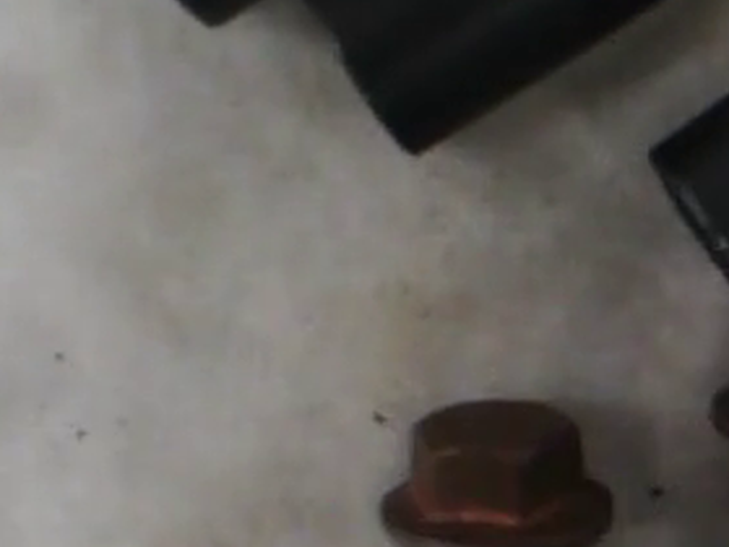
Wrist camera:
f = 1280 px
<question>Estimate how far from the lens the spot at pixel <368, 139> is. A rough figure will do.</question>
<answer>12 centimetres</answer>
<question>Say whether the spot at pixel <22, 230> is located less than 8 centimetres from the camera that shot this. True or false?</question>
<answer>false</answer>
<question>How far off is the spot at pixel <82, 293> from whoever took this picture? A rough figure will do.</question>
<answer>12 centimetres</answer>
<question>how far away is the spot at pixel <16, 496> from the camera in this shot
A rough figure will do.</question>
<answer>12 centimetres</answer>
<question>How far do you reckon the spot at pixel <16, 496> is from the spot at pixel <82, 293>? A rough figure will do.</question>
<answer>2 centimetres</answer>
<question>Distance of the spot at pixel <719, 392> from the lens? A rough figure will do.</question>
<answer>11 centimetres</answer>
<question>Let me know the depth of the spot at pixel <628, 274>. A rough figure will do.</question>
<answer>11 centimetres</answer>
